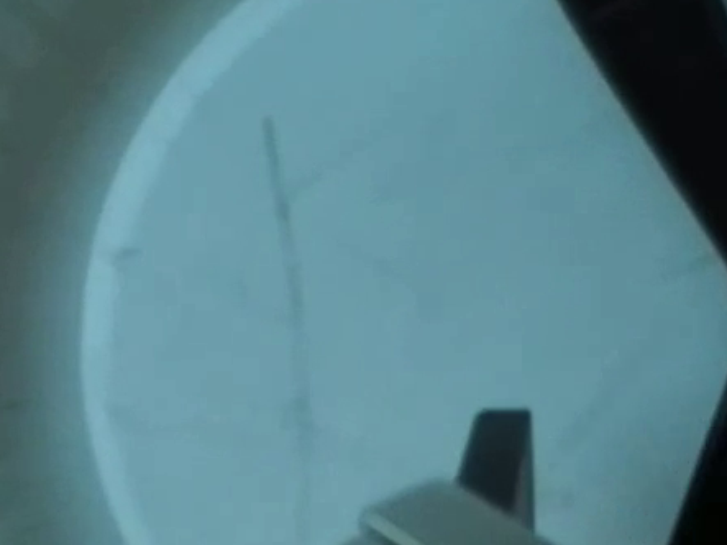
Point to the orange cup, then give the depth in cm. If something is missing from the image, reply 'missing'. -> missing
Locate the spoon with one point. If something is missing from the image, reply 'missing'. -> missing
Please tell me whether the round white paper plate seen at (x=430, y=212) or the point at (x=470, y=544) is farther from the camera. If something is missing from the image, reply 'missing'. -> The round white paper plate seen at (x=430, y=212)
